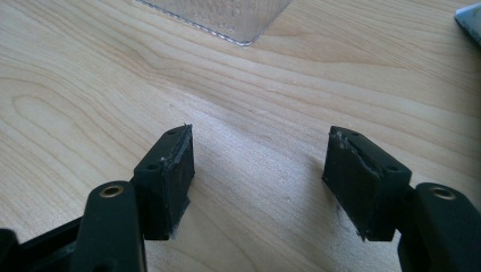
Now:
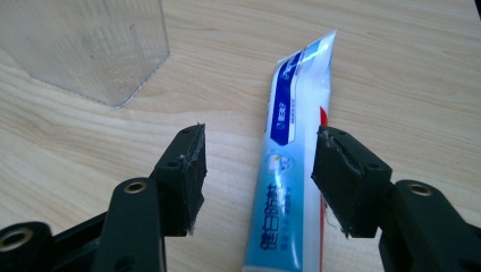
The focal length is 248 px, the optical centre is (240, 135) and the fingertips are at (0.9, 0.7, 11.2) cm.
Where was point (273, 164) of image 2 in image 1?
out of view
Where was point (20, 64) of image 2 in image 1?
out of view
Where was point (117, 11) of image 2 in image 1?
out of view
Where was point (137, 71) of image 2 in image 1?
[266, 5]
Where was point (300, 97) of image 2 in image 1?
out of view
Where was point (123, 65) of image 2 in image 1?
out of view
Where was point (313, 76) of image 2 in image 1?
out of view
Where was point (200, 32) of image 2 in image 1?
out of view
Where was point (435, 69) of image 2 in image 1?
out of view
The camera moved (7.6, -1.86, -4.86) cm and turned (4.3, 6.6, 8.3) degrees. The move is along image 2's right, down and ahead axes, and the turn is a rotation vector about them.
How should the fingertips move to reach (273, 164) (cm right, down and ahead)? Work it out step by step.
In image 1: out of view, so can't triangulate
Depth ~ 13.3 cm
Right of the camera = (x - centre x) * depth / focal length = (273 - 240) * 13.3 / 248 = 1.8 cm
Down from the camera = (y - centre y) * depth / focal length = (164 - 135) * 13.3 / 248 = 1.6 cm
From the fingertips = (right, down, depth) - fingertips = (1.8, 1.6, 13.3) - (0.9, 0.7, 11.2) = (0.9, 0.9, 2.1) cm
If I closed now, would that point be between the fingertips? no
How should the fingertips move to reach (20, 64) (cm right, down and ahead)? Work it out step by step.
In image 1: out of view, so can't triangulate
Depth ~ 20.0 cm
Right of the camera ~ -17.9 cm
Down from the camera ~ -5.9 cm
From the fingertips = (right, down, depth) - fingertips = (-17.9, -5.9, 20.0) - (0.9, 0.7, 11.2) = (-18.8, -6.6, 8.8) cm
If I closed now, would that point be between the fingertips? no
